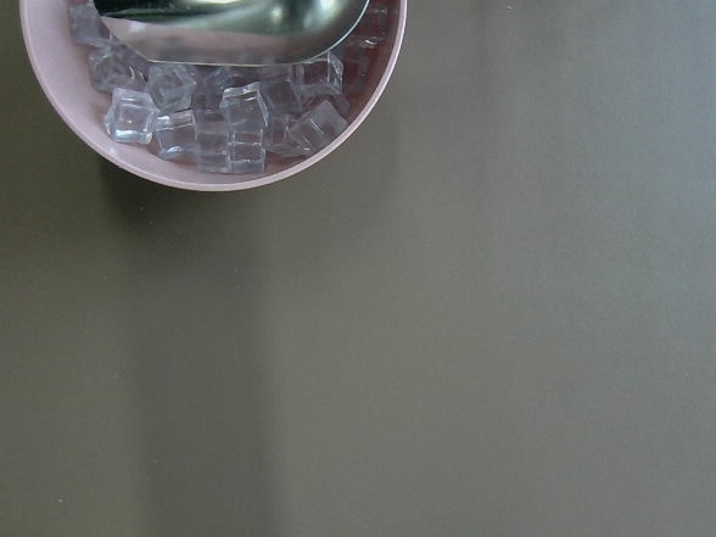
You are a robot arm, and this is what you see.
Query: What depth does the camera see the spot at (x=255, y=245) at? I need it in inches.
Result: 15.4 in.
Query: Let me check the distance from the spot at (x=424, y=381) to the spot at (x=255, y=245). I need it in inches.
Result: 6.0 in.
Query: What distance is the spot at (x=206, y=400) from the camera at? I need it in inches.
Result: 15.5 in.
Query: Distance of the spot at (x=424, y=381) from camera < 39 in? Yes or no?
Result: Yes.
